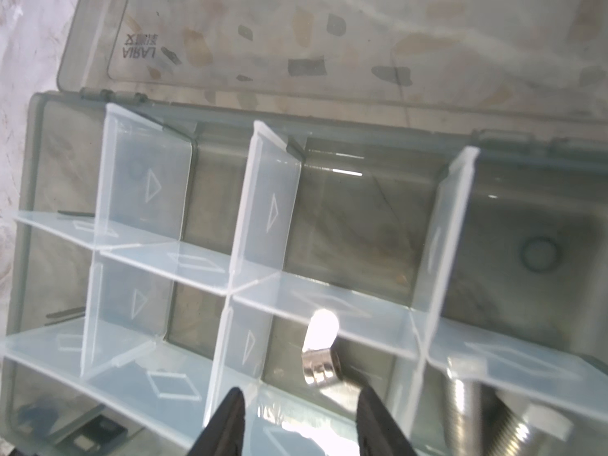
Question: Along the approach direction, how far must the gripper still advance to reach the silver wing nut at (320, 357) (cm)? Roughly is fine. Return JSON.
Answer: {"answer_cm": 4}

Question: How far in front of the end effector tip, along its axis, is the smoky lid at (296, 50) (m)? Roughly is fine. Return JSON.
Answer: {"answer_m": 0.12}

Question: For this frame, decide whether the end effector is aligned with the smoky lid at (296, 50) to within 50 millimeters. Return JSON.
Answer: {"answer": false}

